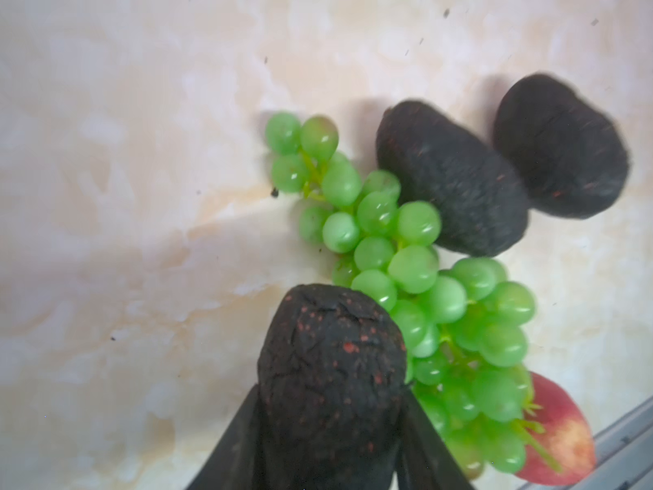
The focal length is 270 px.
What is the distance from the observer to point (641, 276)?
23.4cm

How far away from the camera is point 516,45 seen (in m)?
0.204

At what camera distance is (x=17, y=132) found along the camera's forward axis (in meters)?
0.117

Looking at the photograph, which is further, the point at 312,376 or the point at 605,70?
the point at 605,70

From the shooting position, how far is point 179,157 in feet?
0.440

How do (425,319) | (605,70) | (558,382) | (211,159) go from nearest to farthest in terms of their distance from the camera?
1. (425,319)
2. (211,159)
3. (558,382)
4. (605,70)

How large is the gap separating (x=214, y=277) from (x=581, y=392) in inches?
10.75

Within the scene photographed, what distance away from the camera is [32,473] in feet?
0.370

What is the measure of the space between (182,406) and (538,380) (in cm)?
18.6

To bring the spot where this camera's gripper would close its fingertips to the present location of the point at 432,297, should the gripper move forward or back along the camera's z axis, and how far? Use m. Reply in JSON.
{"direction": "forward", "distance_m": 0.018}

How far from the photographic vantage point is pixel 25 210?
0.381 feet

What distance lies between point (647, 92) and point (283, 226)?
1.160 feet

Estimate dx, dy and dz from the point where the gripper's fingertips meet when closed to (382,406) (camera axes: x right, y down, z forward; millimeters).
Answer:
(15, -10, -21)

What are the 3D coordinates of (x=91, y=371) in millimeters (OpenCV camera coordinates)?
(-102, 51, 120)

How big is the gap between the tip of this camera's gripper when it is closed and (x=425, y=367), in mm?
62

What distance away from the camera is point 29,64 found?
0.119 metres

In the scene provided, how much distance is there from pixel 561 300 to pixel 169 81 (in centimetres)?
28.6

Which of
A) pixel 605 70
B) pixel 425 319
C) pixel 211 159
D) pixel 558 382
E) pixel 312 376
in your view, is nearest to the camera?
pixel 312 376

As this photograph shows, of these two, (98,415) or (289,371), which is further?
(98,415)

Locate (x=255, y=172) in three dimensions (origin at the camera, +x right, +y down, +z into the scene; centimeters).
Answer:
(-3.7, -3.5, 14.4)

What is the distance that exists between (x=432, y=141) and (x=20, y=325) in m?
0.192

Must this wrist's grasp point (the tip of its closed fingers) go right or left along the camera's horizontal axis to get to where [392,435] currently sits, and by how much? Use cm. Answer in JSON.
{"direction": "right", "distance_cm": 1.8}

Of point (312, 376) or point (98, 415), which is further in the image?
point (98, 415)

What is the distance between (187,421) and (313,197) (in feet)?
0.384

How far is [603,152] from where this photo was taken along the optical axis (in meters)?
0.139

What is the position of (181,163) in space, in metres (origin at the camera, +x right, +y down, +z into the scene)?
(-0.071, -0.037, 0.134)

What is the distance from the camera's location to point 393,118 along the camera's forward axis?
0.135 metres
